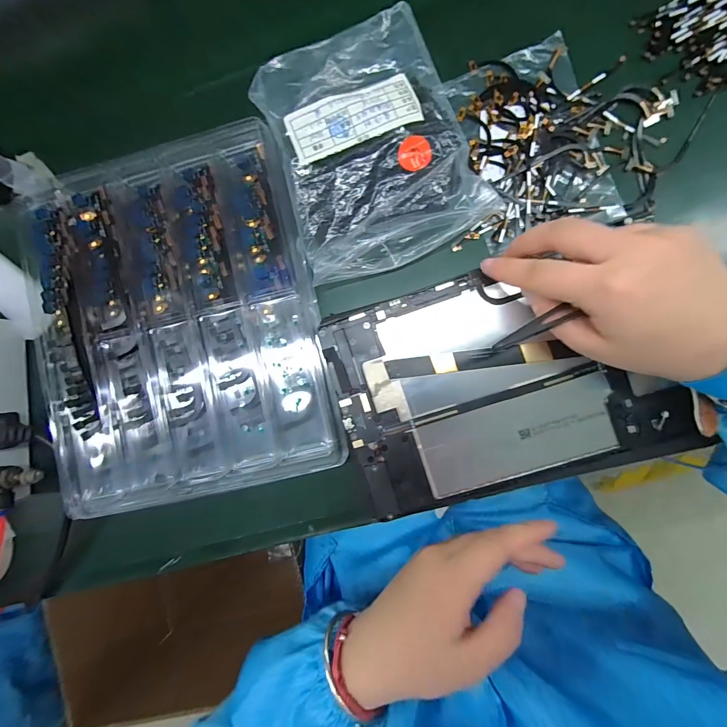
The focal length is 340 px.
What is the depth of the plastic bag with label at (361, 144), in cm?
25.3
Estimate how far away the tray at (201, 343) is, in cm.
27.0
